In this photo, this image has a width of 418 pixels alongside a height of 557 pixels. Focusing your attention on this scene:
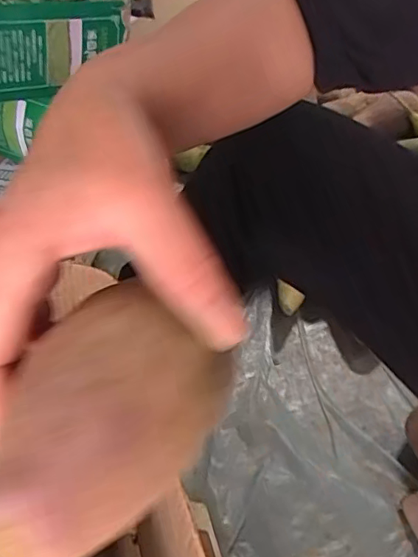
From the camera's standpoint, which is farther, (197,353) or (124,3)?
(124,3)

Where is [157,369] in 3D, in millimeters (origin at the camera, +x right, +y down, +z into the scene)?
(-15, 25, 155)

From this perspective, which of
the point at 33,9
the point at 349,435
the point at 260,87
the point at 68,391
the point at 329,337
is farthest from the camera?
the point at 329,337

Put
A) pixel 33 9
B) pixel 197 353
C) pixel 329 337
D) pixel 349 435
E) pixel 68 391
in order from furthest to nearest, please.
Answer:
pixel 329 337 → pixel 349 435 → pixel 33 9 → pixel 197 353 → pixel 68 391

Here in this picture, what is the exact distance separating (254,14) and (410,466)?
609 millimetres

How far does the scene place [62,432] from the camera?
5.04 inches

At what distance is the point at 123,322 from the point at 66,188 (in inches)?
1.95

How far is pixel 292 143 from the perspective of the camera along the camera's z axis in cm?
45.1

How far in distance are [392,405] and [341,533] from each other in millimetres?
184

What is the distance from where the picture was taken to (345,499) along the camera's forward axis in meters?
0.657

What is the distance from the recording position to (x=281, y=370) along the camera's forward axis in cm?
77.1

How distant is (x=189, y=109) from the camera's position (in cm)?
24.7

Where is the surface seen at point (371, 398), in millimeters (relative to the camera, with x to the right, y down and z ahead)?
(211, 154, 754)

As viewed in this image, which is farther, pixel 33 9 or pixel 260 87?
pixel 33 9

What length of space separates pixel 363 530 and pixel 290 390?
17.5 centimetres

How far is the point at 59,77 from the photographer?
2.300 ft

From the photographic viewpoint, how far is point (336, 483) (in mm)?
666

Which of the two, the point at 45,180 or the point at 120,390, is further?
the point at 45,180

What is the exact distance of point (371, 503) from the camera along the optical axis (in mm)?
659

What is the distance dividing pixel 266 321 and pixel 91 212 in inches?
26.35

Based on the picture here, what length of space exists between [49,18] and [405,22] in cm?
50.2

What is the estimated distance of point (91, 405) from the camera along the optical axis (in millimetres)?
135

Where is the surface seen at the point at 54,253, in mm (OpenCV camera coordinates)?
(-52, -8, 176)
